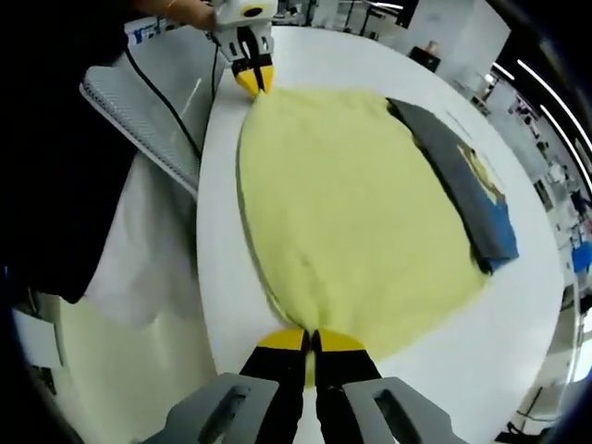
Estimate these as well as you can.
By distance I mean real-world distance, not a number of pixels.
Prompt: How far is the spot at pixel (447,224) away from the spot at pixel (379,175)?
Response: 9.2 cm

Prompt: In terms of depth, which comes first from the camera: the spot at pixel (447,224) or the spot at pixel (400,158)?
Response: The spot at pixel (447,224)

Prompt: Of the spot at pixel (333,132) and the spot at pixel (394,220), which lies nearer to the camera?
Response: The spot at pixel (394,220)

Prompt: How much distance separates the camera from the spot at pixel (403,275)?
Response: 14.3 cm

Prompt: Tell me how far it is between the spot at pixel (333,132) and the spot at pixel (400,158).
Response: 8.5 cm

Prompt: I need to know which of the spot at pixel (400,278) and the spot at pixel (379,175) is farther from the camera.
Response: The spot at pixel (379,175)

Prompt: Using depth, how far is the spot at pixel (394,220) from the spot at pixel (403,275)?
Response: 4.9 cm

